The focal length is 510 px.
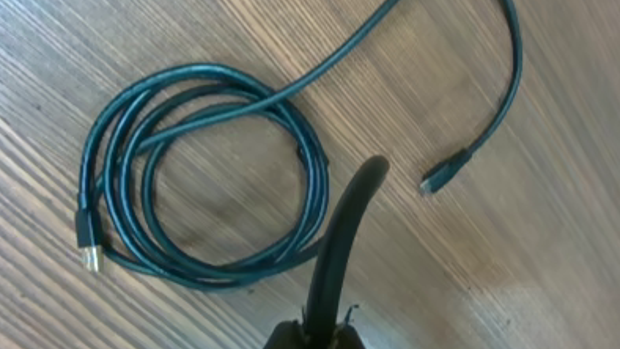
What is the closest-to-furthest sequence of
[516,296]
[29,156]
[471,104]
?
1. [29,156]
2. [471,104]
3. [516,296]

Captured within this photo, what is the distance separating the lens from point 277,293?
1.086 feet

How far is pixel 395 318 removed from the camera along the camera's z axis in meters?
0.373

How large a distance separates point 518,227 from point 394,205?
120 millimetres

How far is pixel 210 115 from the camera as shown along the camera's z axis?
283 millimetres

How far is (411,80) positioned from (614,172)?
226mm

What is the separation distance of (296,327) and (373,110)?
252 mm

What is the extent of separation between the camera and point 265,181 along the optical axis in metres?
0.311

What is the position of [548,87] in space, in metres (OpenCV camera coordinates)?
(0.181, -0.066, 0.382)

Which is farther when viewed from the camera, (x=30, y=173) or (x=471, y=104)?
(x=471, y=104)

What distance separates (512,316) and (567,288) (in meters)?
0.063

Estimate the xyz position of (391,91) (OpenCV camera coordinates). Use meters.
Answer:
(0.053, -0.054, 0.331)

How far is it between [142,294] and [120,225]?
1.87 inches

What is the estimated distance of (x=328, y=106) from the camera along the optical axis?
31.6 centimetres

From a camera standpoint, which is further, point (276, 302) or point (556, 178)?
point (556, 178)

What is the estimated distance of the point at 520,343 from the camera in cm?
43.1

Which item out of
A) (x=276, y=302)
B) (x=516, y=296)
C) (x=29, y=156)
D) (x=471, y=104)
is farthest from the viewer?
(x=516, y=296)

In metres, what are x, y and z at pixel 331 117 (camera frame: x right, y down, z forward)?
(0.013, -0.036, 0.318)

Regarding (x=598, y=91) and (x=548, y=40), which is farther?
(x=598, y=91)

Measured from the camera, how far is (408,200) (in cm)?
35.4

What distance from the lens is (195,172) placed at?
0.963 feet

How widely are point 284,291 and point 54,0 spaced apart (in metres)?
0.211

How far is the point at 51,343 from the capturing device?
284 millimetres
